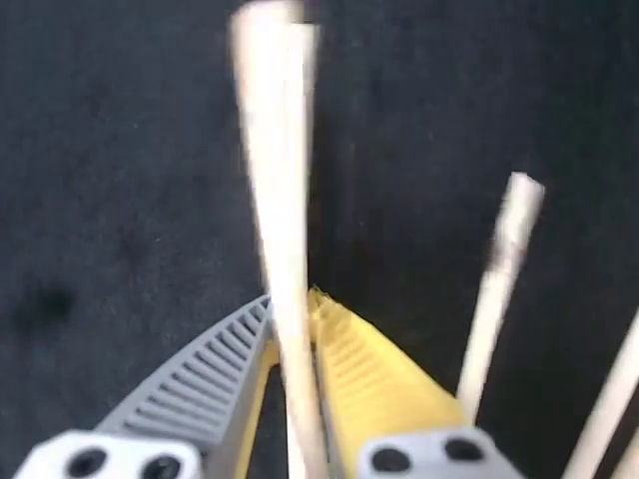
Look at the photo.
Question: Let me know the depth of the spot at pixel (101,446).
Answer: Approximately 7.4cm.

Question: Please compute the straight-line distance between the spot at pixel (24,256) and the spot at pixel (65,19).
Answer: Approximately 6.0cm.

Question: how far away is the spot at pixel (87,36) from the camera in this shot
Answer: Approximately 10.8cm.

